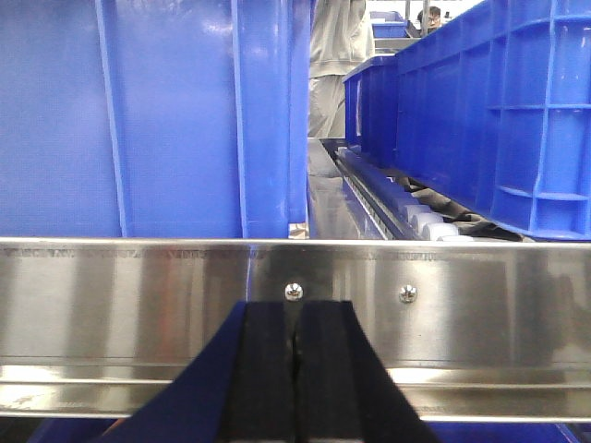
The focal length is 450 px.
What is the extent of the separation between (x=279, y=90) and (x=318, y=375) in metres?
0.194

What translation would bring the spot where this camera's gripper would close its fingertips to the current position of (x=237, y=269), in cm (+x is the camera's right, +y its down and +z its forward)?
(-2.6, 0.9, 13.9)

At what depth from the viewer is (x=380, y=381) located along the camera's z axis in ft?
0.267

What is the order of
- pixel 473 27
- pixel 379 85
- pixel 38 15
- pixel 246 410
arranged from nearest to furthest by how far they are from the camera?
1. pixel 246 410
2. pixel 38 15
3. pixel 473 27
4. pixel 379 85

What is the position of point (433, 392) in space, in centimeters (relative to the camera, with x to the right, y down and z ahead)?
(8.1, 10.3, 24.6)

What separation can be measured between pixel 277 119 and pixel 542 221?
0.169 m

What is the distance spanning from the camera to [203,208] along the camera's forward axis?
0.246 meters

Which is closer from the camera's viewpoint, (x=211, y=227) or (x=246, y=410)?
(x=246, y=410)

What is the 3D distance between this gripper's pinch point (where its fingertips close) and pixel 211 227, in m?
0.133

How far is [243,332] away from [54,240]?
0.188m

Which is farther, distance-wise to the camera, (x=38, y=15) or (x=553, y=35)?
(x=553, y=35)

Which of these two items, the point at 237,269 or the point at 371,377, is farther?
the point at 237,269

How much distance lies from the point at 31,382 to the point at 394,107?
0.525m

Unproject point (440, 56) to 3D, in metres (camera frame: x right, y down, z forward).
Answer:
(0.153, -0.139, 0.444)

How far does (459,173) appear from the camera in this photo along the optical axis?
395 mm

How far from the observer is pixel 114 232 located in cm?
25.1

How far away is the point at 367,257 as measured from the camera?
246mm

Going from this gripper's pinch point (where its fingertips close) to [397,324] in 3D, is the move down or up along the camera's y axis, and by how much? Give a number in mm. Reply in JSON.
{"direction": "down", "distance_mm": 37}

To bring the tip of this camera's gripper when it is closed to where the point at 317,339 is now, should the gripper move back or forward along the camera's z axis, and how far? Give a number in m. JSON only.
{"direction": "back", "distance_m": 0.022}

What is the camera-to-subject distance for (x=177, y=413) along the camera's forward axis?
2.85 inches

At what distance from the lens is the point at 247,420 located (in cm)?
7.4

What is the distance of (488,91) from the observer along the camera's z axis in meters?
0.326

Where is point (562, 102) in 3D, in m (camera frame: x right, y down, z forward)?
(0.166, -0.058, 0.272)

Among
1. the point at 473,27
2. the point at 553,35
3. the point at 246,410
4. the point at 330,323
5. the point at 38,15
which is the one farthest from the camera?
the point at 473,27

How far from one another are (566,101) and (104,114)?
0.859ft

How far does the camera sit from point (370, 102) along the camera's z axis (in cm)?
77.8

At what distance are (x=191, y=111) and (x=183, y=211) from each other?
0.054 m
